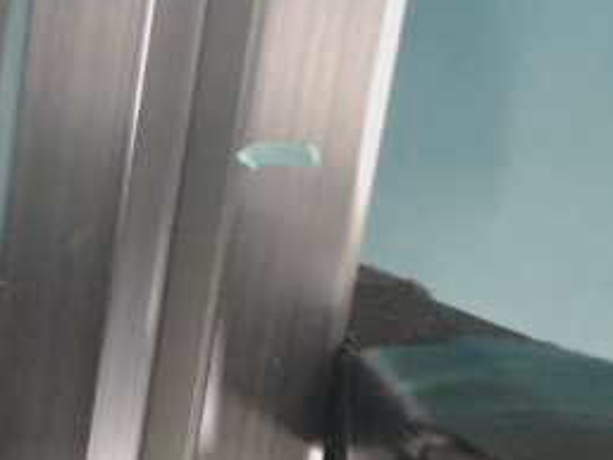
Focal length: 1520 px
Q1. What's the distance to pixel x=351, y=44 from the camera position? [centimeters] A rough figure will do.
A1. 11 centimeters

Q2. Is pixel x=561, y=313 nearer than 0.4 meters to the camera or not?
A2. Yes

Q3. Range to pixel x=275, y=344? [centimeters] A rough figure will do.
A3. 12 centimeters

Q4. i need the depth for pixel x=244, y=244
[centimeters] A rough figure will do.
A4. 12 centimeters

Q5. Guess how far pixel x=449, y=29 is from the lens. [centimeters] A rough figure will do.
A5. 17 centimeters

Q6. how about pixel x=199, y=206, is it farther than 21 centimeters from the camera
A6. No

